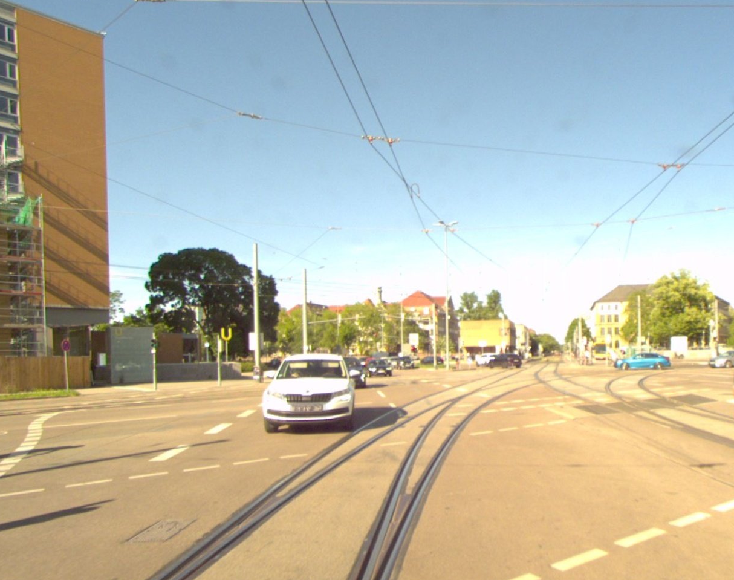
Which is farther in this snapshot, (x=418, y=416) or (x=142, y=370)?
(x=142, y=370)

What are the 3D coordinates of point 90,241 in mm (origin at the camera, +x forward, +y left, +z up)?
(67383, 28907, 4636)

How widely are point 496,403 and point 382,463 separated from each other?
1028 centimetres

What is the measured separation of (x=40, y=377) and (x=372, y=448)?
3109 cm

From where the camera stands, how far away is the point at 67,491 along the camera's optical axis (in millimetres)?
8063

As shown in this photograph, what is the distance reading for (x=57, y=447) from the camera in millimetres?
12005

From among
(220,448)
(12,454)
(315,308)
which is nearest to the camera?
(220,448)

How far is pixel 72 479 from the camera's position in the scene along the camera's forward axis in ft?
29.0

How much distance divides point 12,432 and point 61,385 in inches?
924

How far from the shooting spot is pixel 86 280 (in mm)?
66562

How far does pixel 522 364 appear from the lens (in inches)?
2147

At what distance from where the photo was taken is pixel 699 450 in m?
7.82

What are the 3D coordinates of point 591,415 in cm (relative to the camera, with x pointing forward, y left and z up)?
(1292, -576, -318)

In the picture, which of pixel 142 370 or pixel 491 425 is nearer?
pixel 491 425

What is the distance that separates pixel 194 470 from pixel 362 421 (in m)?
5.84

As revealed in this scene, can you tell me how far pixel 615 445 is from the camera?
8.74 m

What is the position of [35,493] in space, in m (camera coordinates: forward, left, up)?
(8.11, 4.38, -2.82)

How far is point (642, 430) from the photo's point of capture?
10.1m

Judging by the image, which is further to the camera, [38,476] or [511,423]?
[511,423]

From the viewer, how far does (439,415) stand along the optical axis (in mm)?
14830

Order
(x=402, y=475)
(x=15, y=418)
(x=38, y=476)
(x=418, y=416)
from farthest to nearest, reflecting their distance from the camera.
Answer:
(x=15, y=418) → (x=418, y=416) → (x=38, y=476) → (x=402, y=475)

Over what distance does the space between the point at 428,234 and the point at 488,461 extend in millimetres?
10656

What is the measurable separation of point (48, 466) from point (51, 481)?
145 centimetres
